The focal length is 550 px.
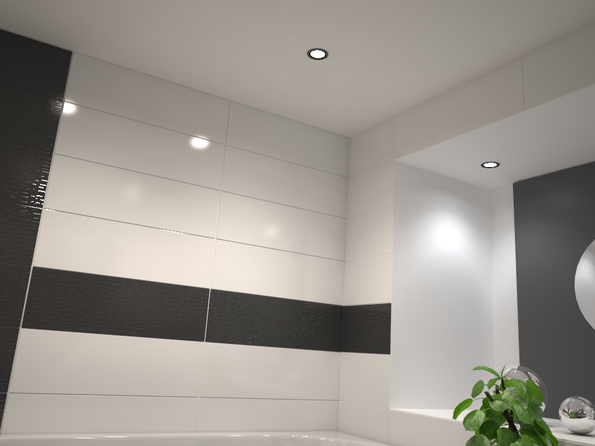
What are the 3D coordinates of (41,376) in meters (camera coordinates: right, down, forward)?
(-1.16, 0.69, 2.53)

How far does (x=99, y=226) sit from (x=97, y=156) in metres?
0.36

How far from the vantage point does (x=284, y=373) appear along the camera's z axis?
3185 millimetres

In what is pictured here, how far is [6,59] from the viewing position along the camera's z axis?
2.66 metres

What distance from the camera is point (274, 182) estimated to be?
11.0ft

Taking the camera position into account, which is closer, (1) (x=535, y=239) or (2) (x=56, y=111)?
(2) (x=56, y=111)

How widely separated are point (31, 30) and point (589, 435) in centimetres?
311

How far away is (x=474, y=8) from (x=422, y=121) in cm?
91

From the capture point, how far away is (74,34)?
267 cm

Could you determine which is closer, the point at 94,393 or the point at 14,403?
the point at 14,403

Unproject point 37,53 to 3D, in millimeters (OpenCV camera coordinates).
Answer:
(-1297, -847, 2738)

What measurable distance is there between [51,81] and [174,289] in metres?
1.22

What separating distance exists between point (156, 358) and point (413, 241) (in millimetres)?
1575

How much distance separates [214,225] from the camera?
3101 millimetres

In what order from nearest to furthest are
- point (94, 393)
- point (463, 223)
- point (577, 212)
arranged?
point (94, 393) → point (577, 212) → point (463, 223)

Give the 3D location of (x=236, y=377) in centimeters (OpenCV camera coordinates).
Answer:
(-33, 84, 303)

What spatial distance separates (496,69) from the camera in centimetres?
274

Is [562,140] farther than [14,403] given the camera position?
Yes

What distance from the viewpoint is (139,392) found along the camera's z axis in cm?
274

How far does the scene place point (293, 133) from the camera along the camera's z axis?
11.5 ft

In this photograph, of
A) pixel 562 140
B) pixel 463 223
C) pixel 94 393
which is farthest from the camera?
pixel 463 223

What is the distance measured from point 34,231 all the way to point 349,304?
182 centimetres

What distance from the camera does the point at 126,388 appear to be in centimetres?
271
